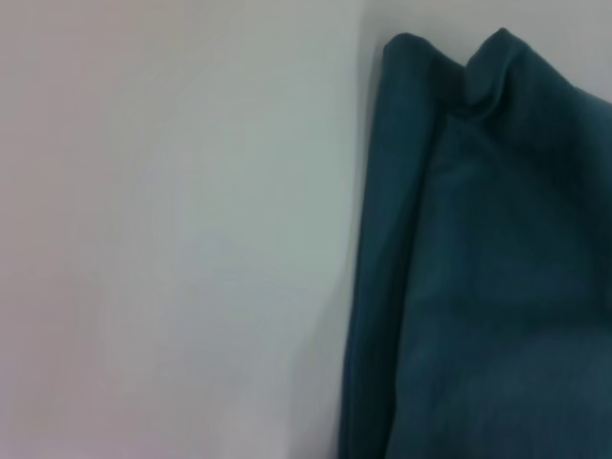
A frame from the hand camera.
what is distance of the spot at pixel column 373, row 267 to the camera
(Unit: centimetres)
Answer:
22.4
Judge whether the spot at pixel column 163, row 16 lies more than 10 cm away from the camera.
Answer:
yes
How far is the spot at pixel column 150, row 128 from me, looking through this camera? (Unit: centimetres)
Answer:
19.8
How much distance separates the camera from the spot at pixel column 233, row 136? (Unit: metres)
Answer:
0.207
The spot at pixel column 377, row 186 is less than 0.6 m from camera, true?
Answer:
yes
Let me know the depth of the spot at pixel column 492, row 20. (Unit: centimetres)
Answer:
27.5
